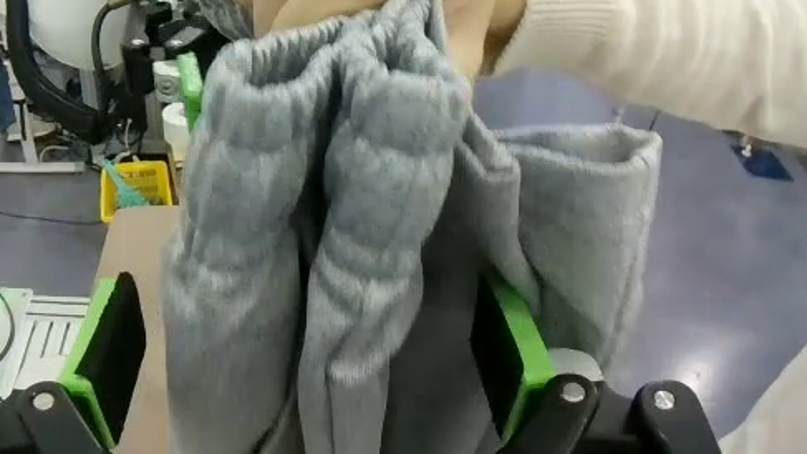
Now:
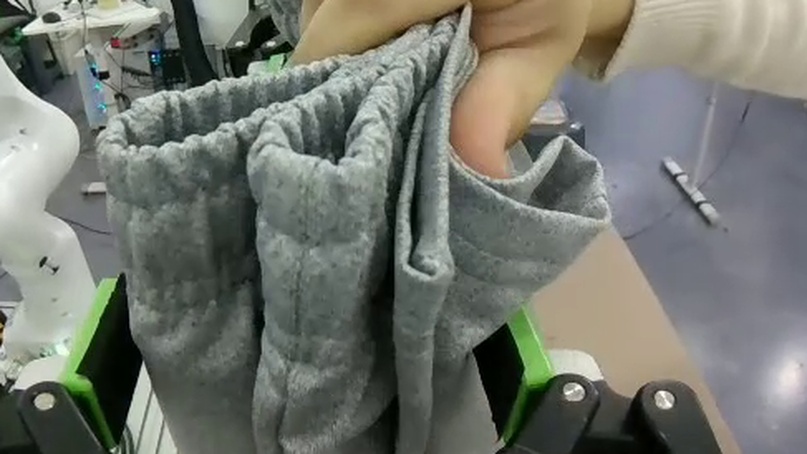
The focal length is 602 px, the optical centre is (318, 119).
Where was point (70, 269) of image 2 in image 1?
out of view
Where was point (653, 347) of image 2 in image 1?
hidden
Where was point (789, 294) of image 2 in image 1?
[689, 305]
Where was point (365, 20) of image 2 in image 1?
moved
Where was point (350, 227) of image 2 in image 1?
moved
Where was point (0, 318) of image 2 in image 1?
out of view
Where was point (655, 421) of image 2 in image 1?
on the gripper
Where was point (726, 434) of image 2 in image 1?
hidden
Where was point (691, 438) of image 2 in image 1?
on the gripper
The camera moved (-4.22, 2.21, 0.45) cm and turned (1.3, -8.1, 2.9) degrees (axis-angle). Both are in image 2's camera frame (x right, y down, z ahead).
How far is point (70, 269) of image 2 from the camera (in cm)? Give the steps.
In image 1: out of view, so can't triangulate
Estimated depth ≈ 74.9 cm
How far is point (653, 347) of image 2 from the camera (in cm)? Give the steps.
In image 1: hidden, so can't triangulate
Estimated depth ≈ 60.9 cm
